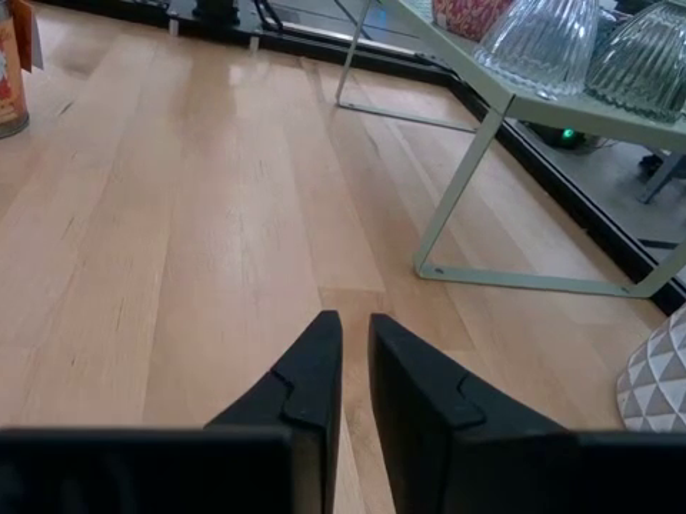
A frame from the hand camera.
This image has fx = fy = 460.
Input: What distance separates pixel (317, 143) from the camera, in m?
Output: Approx. 0.459 metres.
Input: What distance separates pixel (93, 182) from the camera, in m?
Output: Approx. 0.310 metres.
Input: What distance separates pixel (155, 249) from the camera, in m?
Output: Approx. 0.278 metres.
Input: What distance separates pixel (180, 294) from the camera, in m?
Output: Approx. 0.255 metres.
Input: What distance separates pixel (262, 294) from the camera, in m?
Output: Approx. 0.274 metres.
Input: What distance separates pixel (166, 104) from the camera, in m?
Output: Approx. 0.432 metres.
